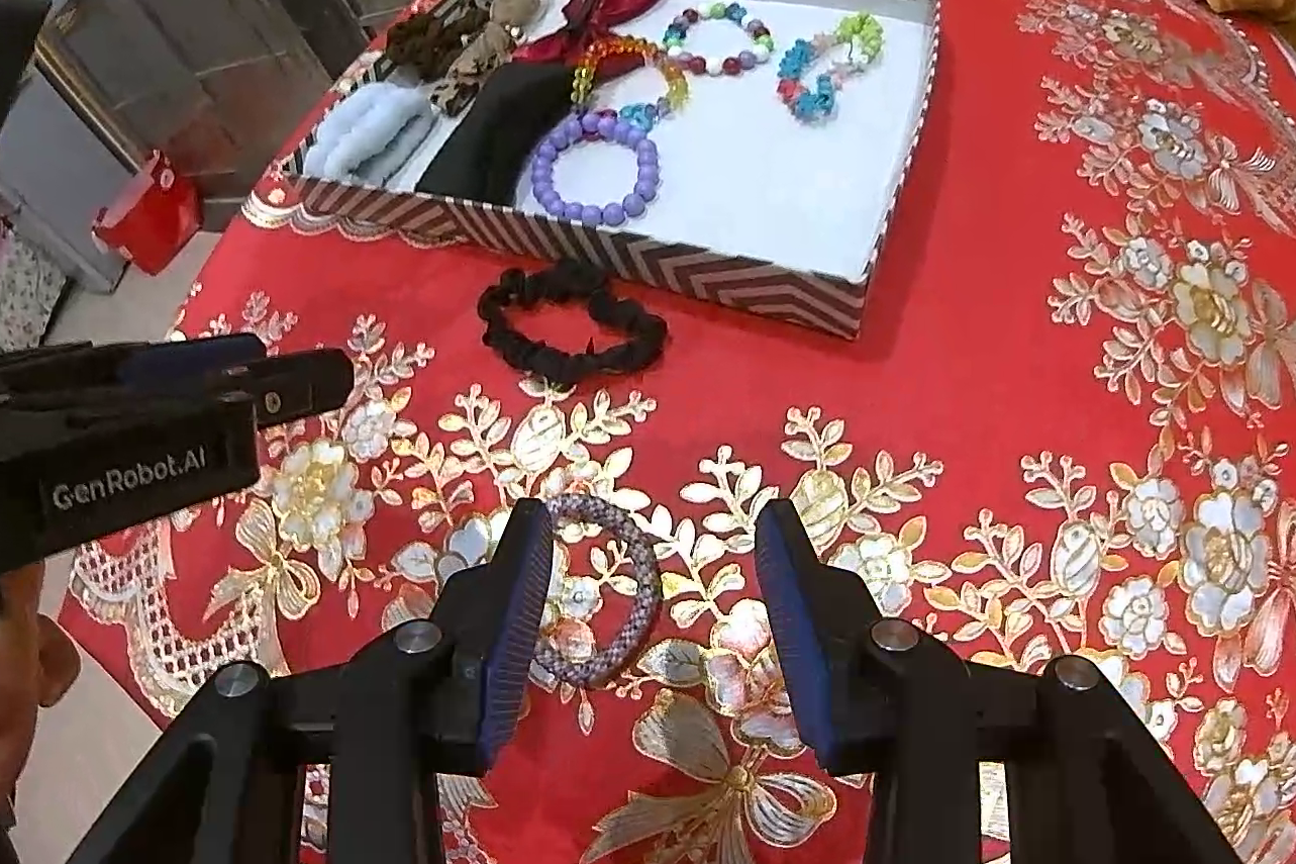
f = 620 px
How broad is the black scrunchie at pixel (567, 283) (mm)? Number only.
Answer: 47
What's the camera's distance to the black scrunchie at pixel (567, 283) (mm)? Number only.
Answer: 249
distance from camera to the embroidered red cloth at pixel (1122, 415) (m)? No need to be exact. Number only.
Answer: 0.18
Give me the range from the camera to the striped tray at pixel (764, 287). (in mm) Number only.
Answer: 209
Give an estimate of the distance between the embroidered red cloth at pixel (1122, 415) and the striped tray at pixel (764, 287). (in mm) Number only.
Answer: 145
